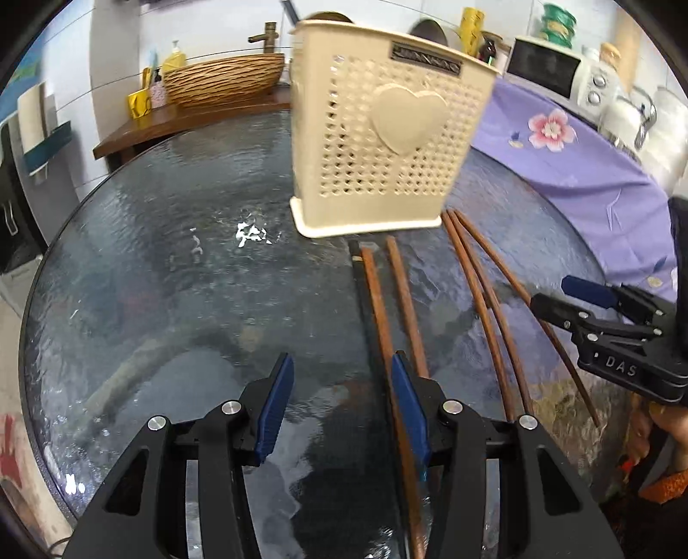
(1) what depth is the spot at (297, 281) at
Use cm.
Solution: 17.5 centimetres
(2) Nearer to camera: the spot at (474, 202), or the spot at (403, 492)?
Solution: the spot at (403, 492)
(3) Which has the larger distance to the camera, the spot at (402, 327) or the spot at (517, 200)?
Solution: the spot at (517, 200)
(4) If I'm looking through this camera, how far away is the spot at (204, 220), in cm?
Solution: 20.8 centimetres
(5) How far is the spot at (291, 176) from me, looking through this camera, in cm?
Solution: 27.1 centimetres
